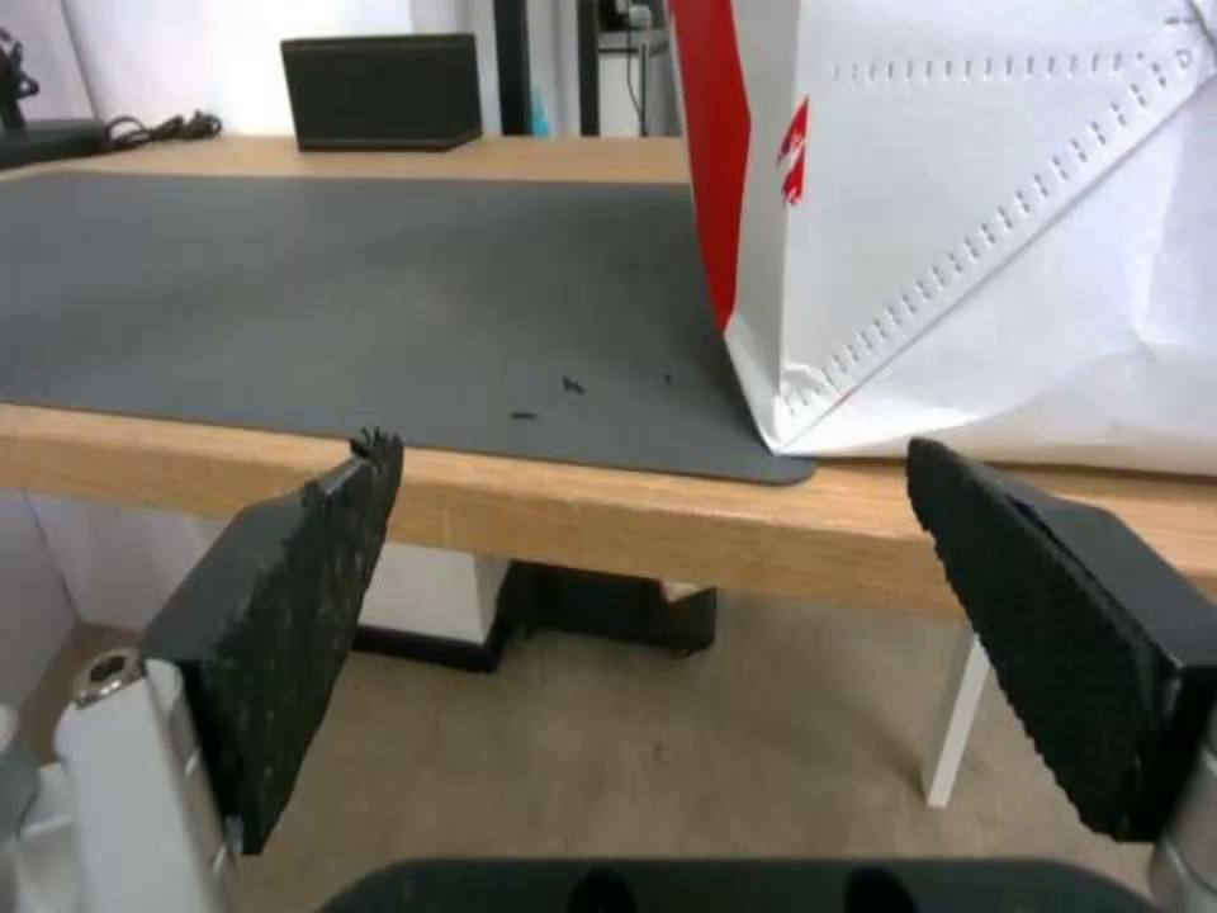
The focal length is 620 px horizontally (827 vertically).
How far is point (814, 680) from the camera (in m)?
1.147
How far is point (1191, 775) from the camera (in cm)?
7.3
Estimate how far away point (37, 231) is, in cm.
51.1
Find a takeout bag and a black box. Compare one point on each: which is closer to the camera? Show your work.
Takeout bag: pixel (957, 194), depth ≈ 18.2 cm
Black box: pixel (394, 90), depth ≈ 72.1 cm
Compare the depths: 18.2 < 72.1
Closer to the camera: takeout bag
